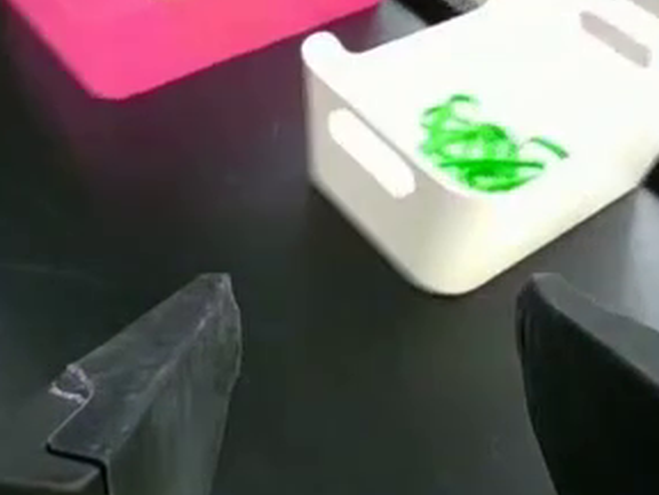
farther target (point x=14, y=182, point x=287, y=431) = Point x=14, y=182.
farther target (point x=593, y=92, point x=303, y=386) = Point x=593, y=92.
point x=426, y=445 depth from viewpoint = 32 cm.
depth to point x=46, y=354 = 33 cm.
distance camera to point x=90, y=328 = 35 cm.
